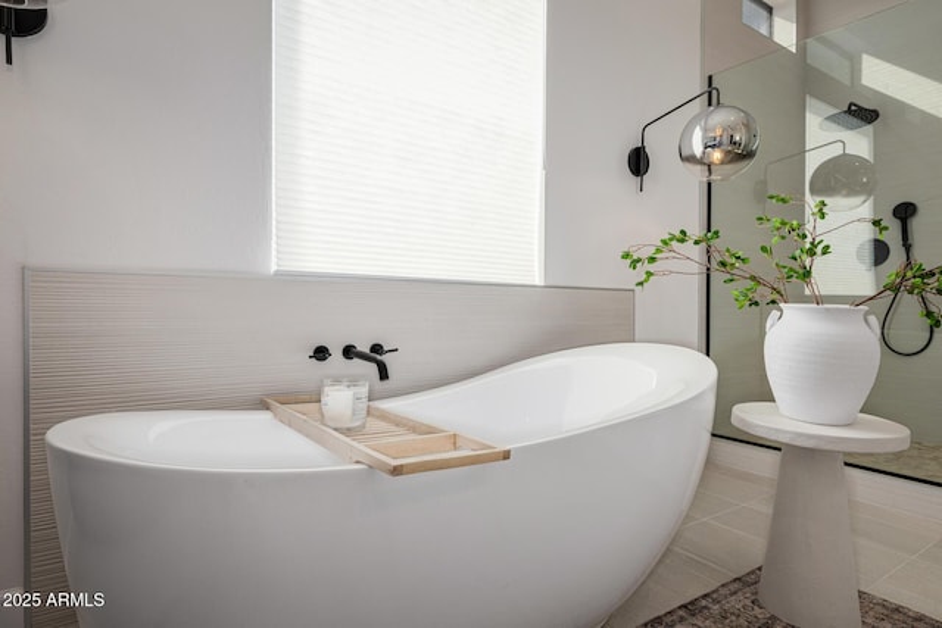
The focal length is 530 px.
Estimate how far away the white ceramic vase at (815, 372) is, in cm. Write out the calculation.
Edges: (822, 304), (822, 425)
Physical size ≈ 29.9 cm
Size in pixels = 425 - 304 = 121 px
Distance = focal length · physical size / size in pixels = 530 · 29.9 / 121 = 131.0 cm
